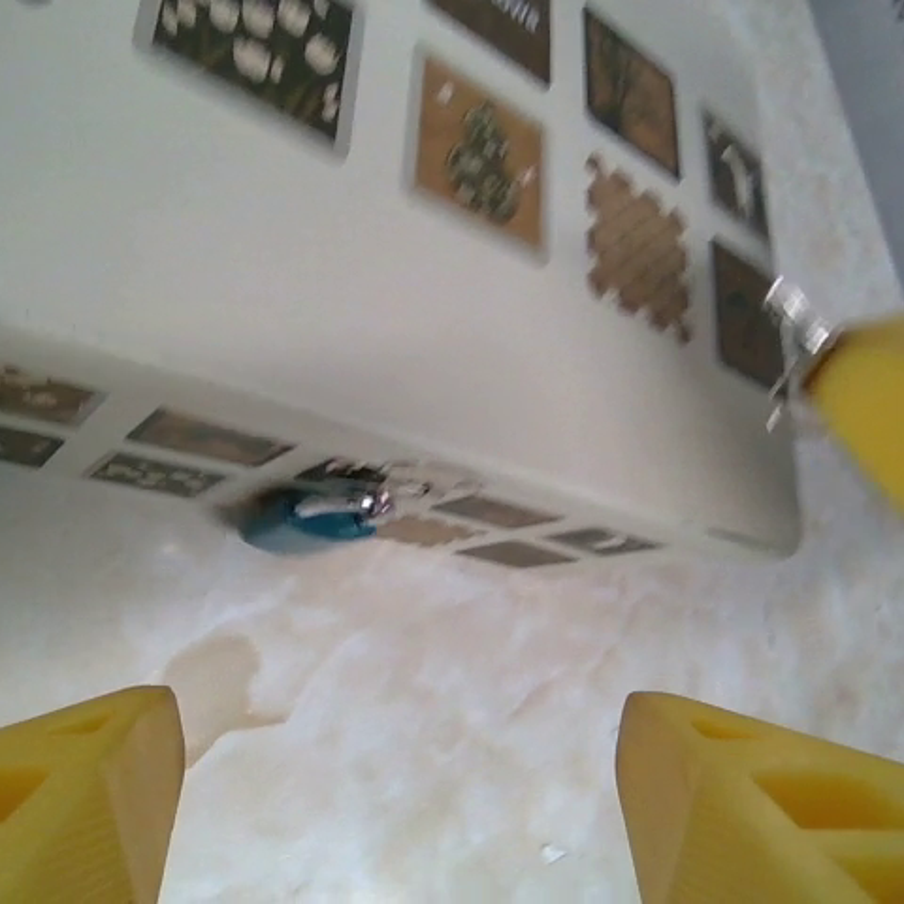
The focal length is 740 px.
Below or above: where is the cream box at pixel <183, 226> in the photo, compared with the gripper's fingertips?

above

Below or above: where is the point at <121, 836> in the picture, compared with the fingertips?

below

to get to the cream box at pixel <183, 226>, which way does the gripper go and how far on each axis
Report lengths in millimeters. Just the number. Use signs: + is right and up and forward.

[-32, 55, 43]

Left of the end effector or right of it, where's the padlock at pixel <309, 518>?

left

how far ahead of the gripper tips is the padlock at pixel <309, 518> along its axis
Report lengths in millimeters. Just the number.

77

